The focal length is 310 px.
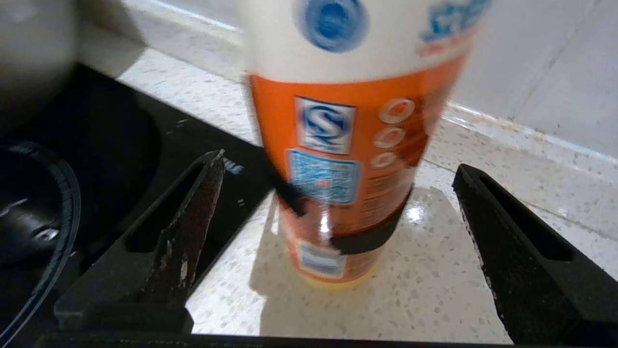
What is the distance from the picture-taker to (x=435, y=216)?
20.0 centimetres

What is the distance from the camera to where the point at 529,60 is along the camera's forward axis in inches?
7.88

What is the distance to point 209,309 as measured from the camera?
0.564ft

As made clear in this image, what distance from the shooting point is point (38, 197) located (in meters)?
0.207

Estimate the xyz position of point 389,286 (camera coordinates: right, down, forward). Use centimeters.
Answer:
(4.5, 6.1, 17.8)

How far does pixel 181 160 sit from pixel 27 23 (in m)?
0.136

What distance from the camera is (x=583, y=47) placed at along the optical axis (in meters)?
0.181

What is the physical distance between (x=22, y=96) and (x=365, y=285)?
27.3 cm

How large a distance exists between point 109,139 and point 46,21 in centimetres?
9.2

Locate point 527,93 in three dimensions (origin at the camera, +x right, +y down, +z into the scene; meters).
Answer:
(0.149, -0.058, 0.213)

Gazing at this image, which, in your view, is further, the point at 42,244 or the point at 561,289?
the point at 42,244

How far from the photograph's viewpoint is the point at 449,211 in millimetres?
202

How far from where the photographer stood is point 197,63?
29.0 centimetres

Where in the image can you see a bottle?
(347,145)

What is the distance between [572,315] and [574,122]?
0.201 metres

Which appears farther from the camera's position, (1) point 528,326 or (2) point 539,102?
(2) point 539,102

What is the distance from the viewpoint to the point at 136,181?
0.713 ft

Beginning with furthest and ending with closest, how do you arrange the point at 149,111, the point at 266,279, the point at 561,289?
the point at 149,111, the point at 266,279, the point at 561,289
